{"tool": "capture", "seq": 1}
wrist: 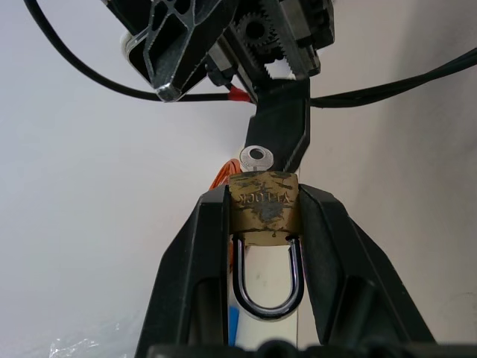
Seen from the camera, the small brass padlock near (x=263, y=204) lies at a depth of 9.2cm.
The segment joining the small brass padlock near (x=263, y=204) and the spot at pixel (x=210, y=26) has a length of 5.5cm.
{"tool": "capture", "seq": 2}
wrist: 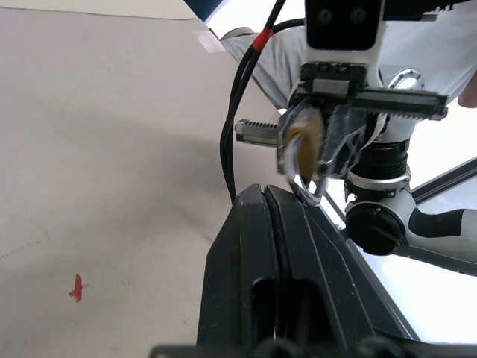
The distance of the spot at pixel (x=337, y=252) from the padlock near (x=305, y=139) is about 5.2cm.
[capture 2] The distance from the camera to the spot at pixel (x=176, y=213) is 25.7cm.
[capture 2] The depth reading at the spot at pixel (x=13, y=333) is 13.7cm.
